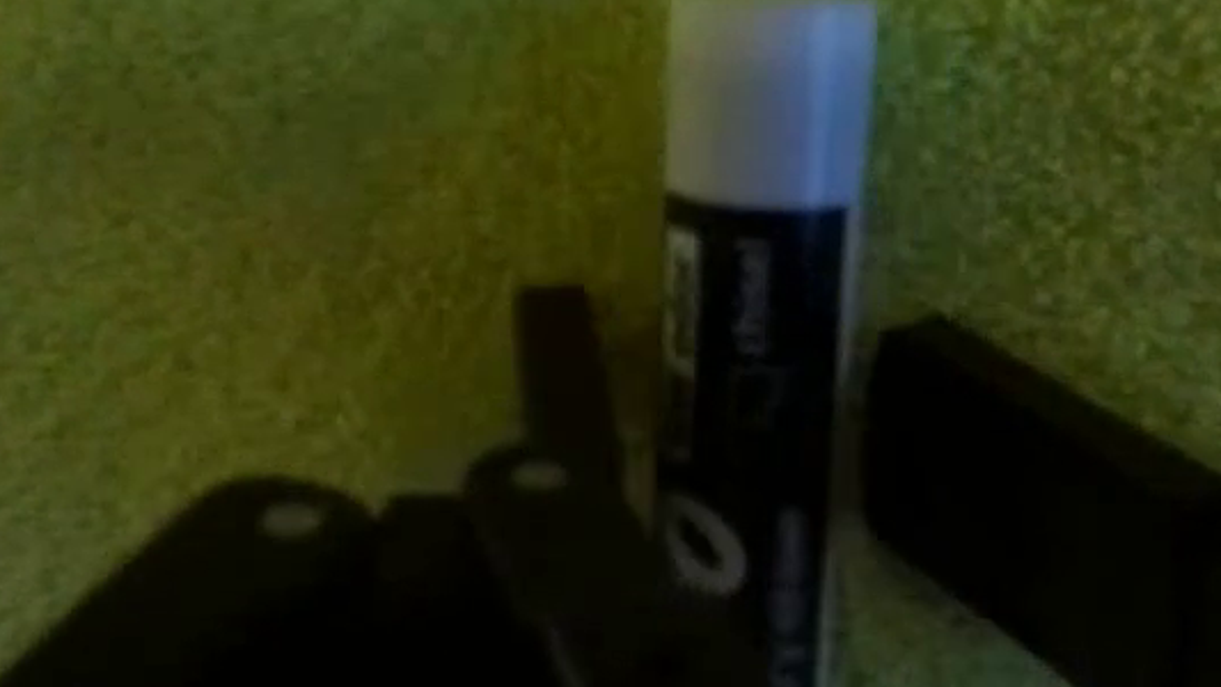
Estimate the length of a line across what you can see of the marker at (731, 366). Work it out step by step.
True span ≈ 1.7 cm
Edge pixels: (660, 361), (843, 374)
Span in the image = sqrt((843 - 660)^2 + (374 - 361)^2) = 183 px
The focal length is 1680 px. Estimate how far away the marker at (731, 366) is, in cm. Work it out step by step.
Distance from the camera = focal length * true span / span in the image = 1680 * 1.7 / 183 = 15.6 cm
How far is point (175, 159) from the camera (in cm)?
18.5
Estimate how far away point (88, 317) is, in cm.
19.2
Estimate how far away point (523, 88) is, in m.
0.170
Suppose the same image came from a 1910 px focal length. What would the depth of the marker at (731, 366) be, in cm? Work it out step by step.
Distance from the camera = focal length * true span / span in the image = 1910 * 1.7 / 183 = 17.7 cm
